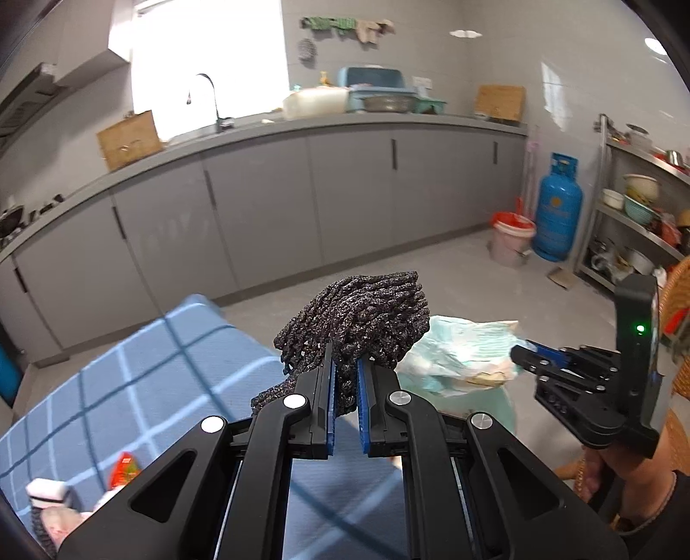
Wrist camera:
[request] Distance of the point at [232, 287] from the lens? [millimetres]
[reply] The depth is 1158 millimetres.
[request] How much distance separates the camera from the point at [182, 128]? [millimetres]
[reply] 1133 millimetres from the camera.
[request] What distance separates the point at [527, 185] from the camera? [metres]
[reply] It's roughly 1.529 metres from the lens.
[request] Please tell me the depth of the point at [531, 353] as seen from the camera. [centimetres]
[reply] The camera is 18.9 centimetres from the point at [531, 353].
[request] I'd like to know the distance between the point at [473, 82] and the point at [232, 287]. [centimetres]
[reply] About 241.0 centimetres apart.
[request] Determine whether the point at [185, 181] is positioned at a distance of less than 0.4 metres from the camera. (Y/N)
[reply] N.
